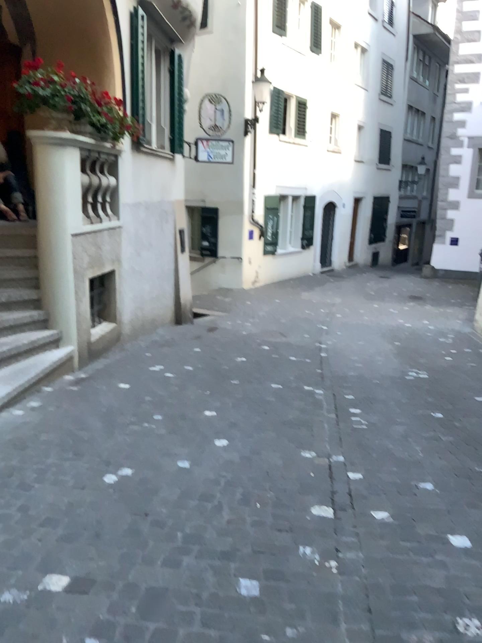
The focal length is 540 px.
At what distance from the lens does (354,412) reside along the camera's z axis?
4602mm

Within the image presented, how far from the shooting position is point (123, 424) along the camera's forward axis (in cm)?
388

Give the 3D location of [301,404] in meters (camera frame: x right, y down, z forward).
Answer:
(0.55, 0.80, 4.78)

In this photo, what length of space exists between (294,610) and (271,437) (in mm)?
1910

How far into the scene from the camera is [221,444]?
3646 mm

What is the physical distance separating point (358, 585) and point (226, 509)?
0.80 meters

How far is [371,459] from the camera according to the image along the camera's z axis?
11.7 ft

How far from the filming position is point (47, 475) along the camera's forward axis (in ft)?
9.74

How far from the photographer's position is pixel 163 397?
183 inches

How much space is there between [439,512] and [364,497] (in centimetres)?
39

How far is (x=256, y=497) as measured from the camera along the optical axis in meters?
2.91

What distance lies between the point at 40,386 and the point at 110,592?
2.96 m

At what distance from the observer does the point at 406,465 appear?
3.49 metres

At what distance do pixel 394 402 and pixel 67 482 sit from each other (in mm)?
3083

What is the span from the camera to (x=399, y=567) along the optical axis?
230 centimetres

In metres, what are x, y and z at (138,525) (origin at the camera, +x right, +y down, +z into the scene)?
(-0.48, 0.98, 2.51)

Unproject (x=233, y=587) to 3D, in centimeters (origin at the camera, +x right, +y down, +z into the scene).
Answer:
(-3, 107, 210)
